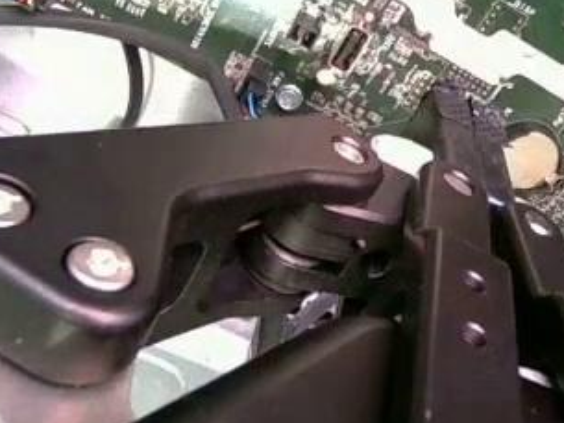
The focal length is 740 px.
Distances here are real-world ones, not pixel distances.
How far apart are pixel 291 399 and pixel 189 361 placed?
0.330 feet

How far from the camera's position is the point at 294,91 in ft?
0.712

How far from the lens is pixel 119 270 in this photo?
0.242ft

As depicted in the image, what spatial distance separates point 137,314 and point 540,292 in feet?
0.195

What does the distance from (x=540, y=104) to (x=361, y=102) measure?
54 millimetres

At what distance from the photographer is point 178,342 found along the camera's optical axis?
168mm

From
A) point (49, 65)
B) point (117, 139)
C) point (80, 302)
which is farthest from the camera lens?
point (49, 65)

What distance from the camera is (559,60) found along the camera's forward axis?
0.660ft

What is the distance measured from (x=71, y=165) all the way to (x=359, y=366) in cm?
3.9

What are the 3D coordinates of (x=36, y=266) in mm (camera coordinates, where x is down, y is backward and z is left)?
(5, -70, 22)

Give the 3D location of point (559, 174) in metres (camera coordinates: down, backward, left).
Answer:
(-0.011, -0.216, -0.085)

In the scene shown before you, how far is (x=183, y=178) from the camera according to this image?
0.092 m

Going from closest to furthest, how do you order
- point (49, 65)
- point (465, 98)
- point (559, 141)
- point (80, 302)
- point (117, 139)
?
point (80, 302), point (117, 139), point (465, 98), point (559, 141), point (49, 65)

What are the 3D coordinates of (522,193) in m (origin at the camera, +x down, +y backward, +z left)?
(-0.006, -0.224, -0.076)

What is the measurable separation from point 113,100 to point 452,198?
0.513ft

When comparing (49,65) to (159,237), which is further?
(49,65)

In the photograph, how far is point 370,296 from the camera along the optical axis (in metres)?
0.115

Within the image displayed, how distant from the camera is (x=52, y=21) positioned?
207mm

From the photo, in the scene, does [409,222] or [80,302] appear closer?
[80,302]

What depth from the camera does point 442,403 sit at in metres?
0.069

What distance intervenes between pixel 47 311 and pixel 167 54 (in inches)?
5.85

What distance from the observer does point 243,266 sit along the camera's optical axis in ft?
0.370
